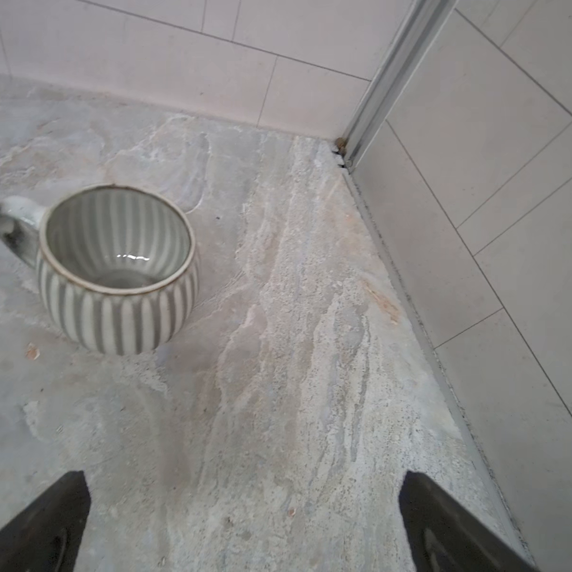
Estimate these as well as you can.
**Question:** Estimate how far the striped mug sits to the left or right of the gripper tips.
[a] 9 cm left [b] 9 cm right
**Answer:** a

**Question:** if the hand moves 10 cm straight ahead, does it still fall short of the striped mug
[a] No [b] Yes
**Answer:** b

**Question:** Which vertical way does the arm shift, in its camera's picture, to aim straight at the striped mug?
[a] up [b] down
**Answer:** a

